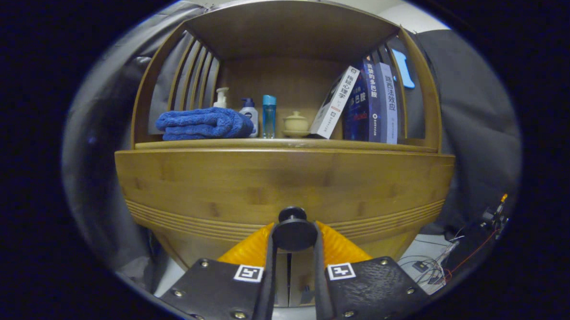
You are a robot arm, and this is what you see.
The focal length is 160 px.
(1) If I'm looking through this camera, how far away is the surface at (318, 174)?
Solution: It's about 17.1 centimetres away.
(2) Quick one: depth of the surface at (358, 225)?
Solution: Estimated at 17.8 centimetres.
(3) I need to know: is the surface at (329, 75) nearer the camera than the surface at (303, 119) is? True or false?
Solution: false
(4) Assess if the surface at (328, 80) is at a larger distance from the camera than the surface at (213, 224). True or false?
Solution: true
(5) Depth of the surface at (316, 137) from the viewer?
Solution: Looks like 39.4 centimetres.
